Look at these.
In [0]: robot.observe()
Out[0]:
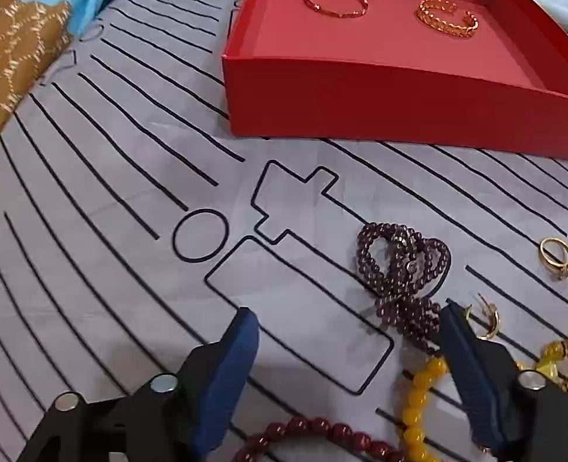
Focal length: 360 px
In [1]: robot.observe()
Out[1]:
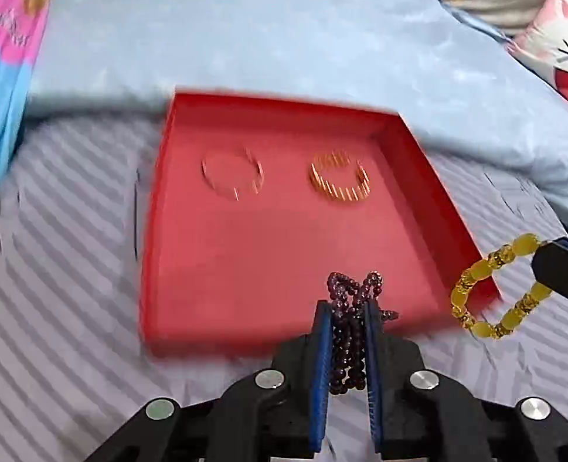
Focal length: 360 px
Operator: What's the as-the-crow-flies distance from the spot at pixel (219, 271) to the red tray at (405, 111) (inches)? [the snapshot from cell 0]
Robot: around 4.5 inches
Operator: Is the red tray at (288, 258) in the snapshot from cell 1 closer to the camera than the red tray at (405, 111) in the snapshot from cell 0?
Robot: no
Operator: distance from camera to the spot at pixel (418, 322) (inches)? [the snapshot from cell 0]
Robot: around 5.2 inches
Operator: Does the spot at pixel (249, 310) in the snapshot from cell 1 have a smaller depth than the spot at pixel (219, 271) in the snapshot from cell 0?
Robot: no
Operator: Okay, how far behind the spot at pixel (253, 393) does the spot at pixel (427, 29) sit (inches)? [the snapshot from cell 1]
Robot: around 25.3 inches
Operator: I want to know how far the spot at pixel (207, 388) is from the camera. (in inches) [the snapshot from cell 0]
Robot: around 3.1 inches
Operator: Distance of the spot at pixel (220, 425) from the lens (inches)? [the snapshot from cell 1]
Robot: around 2.6 inches
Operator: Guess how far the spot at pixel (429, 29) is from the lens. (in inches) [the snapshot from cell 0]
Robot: around 9.9 inches
